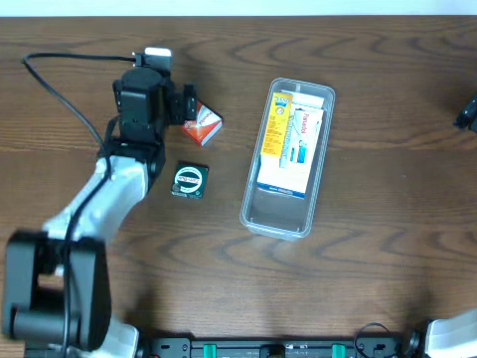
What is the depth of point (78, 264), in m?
0.440
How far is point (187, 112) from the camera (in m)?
0.806
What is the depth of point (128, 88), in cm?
63.0
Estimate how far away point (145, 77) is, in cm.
65.6
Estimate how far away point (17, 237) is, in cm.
44.9
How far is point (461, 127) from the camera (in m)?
0.735
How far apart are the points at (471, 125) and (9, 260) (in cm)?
66.0
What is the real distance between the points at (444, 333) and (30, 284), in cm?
54.1
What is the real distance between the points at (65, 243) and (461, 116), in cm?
62.3
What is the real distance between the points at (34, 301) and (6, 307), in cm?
2.5
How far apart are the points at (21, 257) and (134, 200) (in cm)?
18.1
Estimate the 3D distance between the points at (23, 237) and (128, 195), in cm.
15.1
